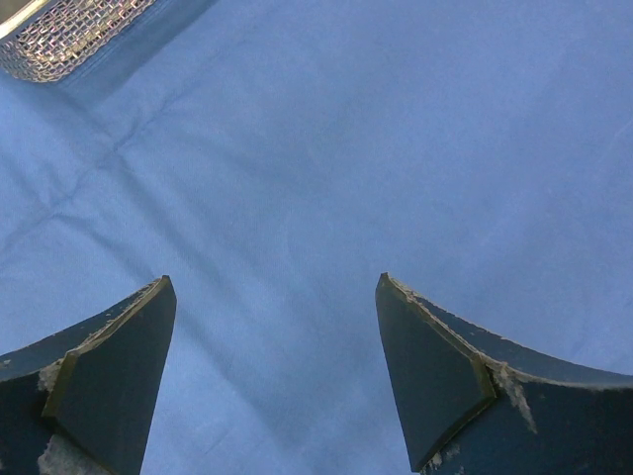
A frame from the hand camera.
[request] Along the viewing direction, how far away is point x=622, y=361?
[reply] Around 289 mm
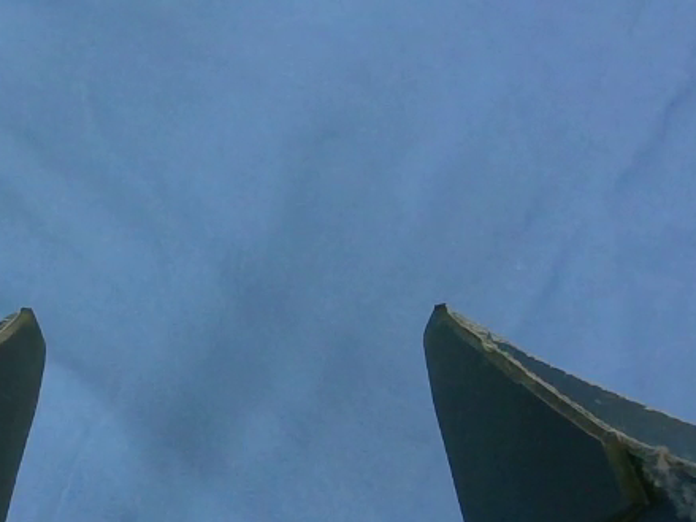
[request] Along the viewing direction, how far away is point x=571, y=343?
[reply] Around 328 mm
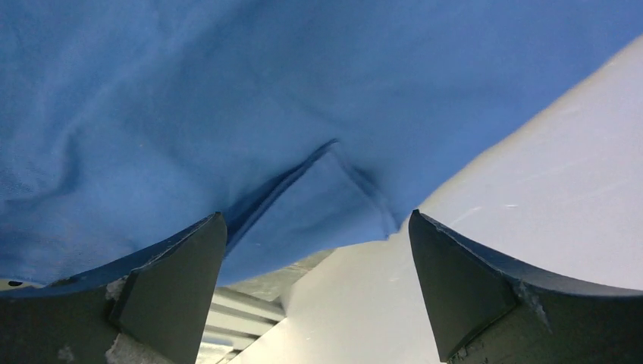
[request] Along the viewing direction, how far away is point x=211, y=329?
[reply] Around 332 mm
